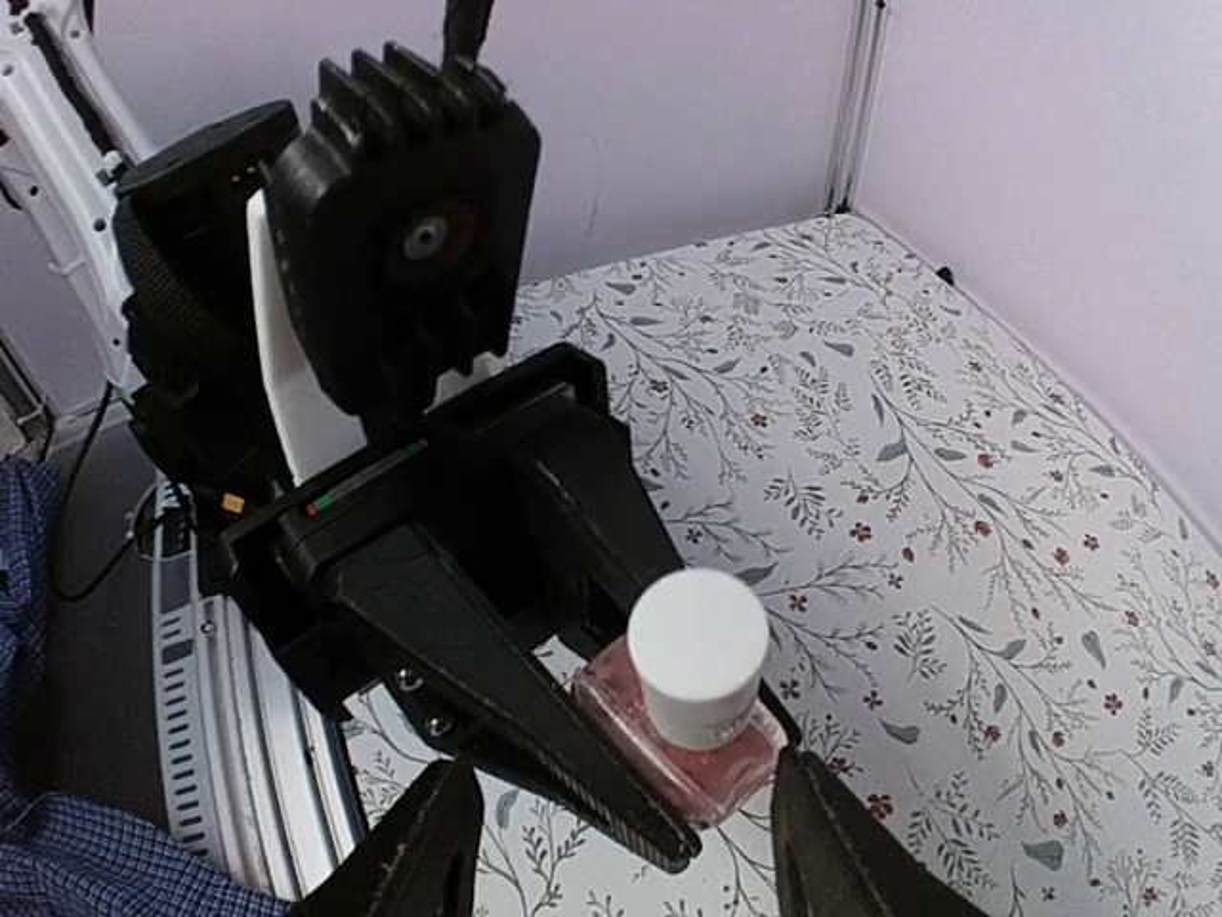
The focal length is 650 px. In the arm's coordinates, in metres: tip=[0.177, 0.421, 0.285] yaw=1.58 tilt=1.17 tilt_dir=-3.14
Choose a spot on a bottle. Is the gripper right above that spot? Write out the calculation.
Bottle: pixel (673, 688)
Spot straight below the gripper: (622, 788)
Offset right in the image: about 0.006 m
Offset up in the image: about 0.002 m
Image right, in the arm's axes = (cos(yaw), sin(yaw)) = (cos(1.58), sin(1.58)) = (-0.009, 1.000)
Image up, in the arm's axes = (-sin(yaw), cos(yaw)) = (-1.000, -0.009)
Move = offset right * image right + offset up * image up = 0.006 * (-0.009, 1.000) + 0.002 * (-1.000, -0.009) = (-0.002, 0.006) m
Goal = tip + move = (0.177, 0.421) + (-0.002, 0.006) = (0.175, 0.427) m
Distance to move = sqrt((-0.002)^2 + 0.006^2) = 0.006 m
Lined up (within 0.02 m)? 0.006 < 0.02, so yes
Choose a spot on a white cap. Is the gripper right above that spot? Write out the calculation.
White cap: pixel (697, 625)
Spot straight below the gripper: (622, 788)
Offset right in the image: about 0.009 m
Offset up in the image: about 0.008 m
Image right, in the arm's axes = (cos(yaw), sin(yaw)) = (cos(1.58), sin(1.58)) = (-0.009, 1.000)
Image up, in the arm's axes = (-sin(yaw), cos(yaw)) = (-1.000, -0.009)
Move = offset right * image right + offset up * image up = 0.009 * (-0.009, 1.000) + 0.008 * (-1.000, -0.009) = (-0.008, 0.009) m
Goal = tip + move = (0.177, 0.421) + (-0.008, 0.009) = (0.169, 0.430) m
Distance to move = sqrt((-0.008)^2 + 0.009^2) = 0.012 m
Lined up (within 0.02 m)? 0.012 < 0.02, so yes
